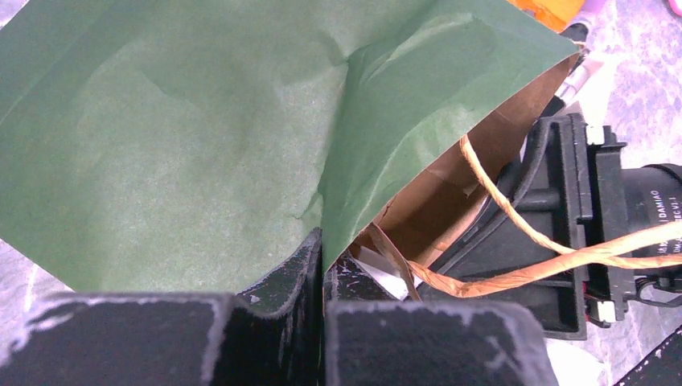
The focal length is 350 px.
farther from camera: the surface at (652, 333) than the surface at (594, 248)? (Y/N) Y
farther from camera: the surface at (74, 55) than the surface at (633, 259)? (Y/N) Y
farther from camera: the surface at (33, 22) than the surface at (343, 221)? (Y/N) Y
